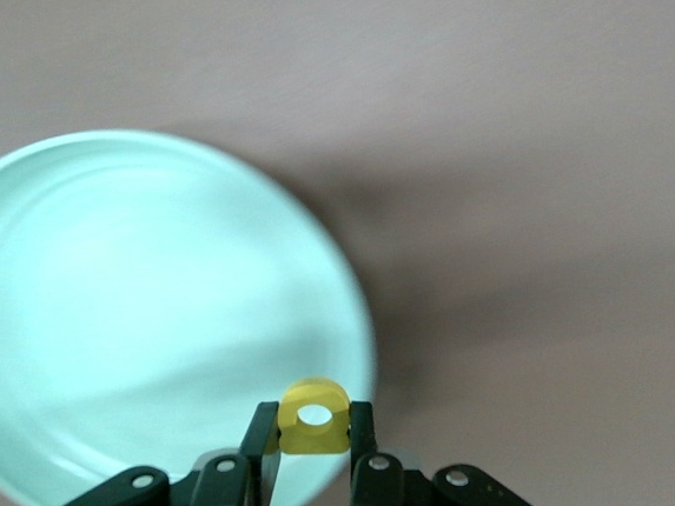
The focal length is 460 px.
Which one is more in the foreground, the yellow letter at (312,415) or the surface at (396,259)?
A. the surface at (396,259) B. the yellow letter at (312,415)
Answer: B
